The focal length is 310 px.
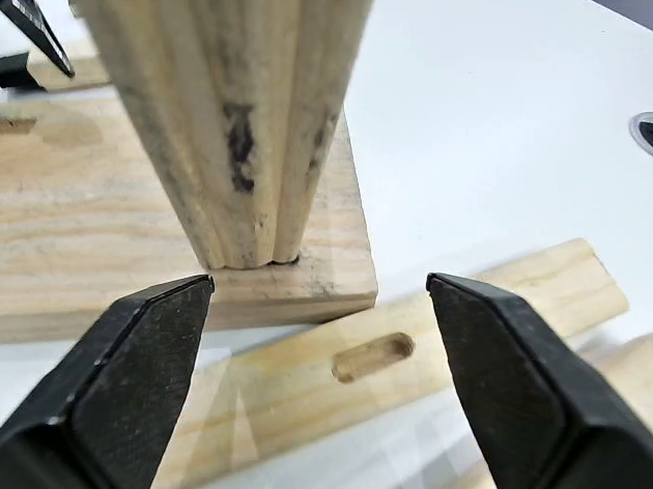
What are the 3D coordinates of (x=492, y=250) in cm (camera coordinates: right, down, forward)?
(8.3, 0.3, 15.8)

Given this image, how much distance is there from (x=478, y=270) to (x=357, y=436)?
9.3cm

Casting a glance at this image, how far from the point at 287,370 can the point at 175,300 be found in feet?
0.171

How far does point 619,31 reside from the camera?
290 mm

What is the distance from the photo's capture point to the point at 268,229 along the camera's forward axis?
9.9 centimetres

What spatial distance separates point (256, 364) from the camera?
113 mm

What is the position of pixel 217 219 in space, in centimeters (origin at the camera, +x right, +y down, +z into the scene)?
(-3.1, -0.7, 9.0)

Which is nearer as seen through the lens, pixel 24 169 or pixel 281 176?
pixel 281 176

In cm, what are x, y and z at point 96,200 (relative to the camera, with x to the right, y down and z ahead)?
(-10.0, -1.9, 13.8)

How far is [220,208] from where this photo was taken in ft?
0.279

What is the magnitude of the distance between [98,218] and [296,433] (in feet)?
0.385

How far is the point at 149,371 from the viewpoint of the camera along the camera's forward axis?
65 millimetres

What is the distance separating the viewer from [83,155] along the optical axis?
6.01 inches

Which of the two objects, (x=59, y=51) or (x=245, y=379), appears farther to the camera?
(x=59, y=51)

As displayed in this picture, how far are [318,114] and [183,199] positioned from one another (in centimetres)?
4.1

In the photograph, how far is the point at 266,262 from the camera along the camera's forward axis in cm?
11.9

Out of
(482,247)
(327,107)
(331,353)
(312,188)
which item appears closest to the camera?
(327,107)

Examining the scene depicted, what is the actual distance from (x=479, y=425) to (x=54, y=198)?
0.179m

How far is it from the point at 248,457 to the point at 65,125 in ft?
0.599

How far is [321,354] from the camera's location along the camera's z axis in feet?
0.378

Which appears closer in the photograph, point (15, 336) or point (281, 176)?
point (281, 176)

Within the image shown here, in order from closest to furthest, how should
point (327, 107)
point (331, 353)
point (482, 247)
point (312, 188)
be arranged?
1. point (327, 107)
2. point (312, 188)
3. point (331, 353)
4. point (482, 247)

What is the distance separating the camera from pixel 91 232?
12.8 centimetres
